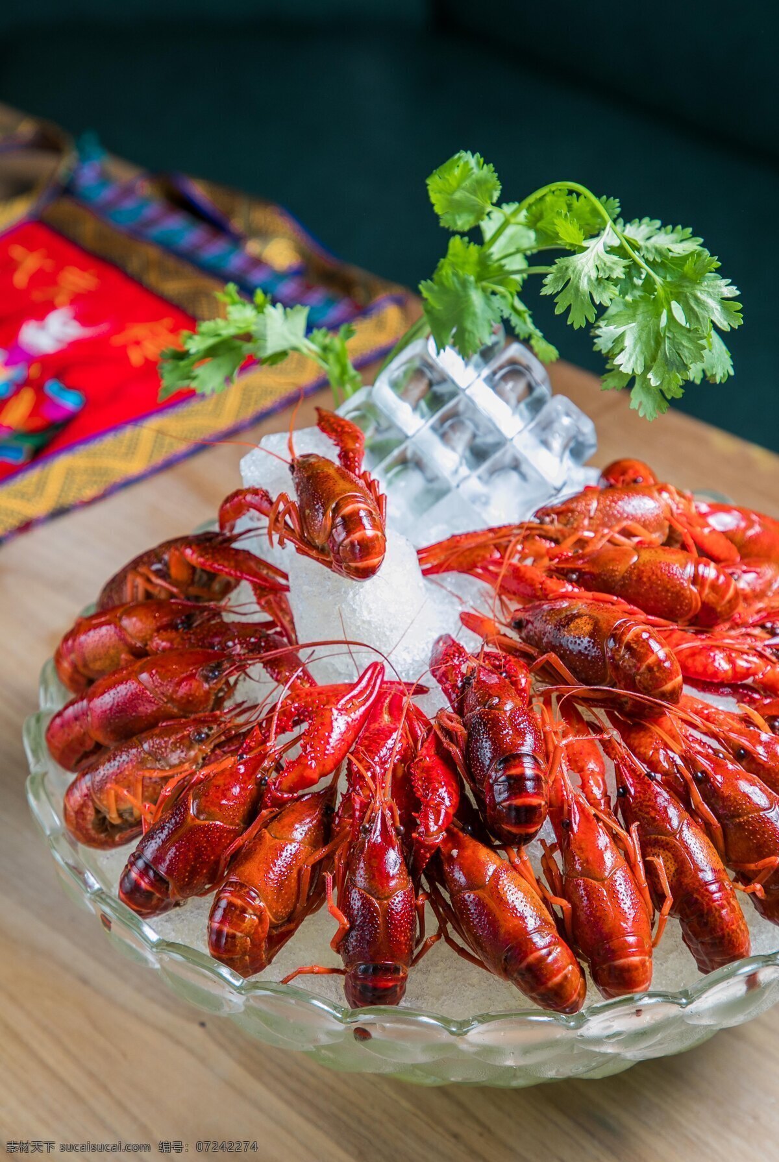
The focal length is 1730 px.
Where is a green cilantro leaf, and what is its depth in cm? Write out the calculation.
Location: (257, 344)
Edge pixels: (161, 355), (350, 337)
Size in the image = √((350 − 161)² + (355 − 337)²) = 190 px
Real size ≈ 7.1 cm
Depth = focal length × real size / size in the image = 1730 × 7.1 / 190 = 64.6 cm
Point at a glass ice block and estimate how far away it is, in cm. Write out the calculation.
Location: (471, 433)
Edge pixels: (341, 411), (594, 450)
Size in the image = √((594 − 341)² + (450 − 411)²) = 256 px
Real size ≈ 9.9 cm
Depth = focal length × real size / size in the image = 1730 × 9.9 / 256 = 66.9 cm
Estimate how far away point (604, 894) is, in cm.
52.6
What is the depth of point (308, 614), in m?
0.583
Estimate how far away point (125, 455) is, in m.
0.834
